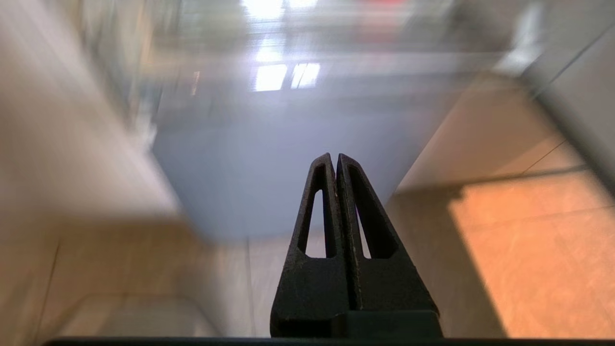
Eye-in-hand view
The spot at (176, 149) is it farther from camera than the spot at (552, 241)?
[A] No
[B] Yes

A

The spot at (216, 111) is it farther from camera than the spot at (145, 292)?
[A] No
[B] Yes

A

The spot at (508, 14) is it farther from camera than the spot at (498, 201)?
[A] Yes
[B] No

B

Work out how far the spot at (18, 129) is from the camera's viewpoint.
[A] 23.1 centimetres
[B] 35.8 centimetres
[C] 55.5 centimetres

C

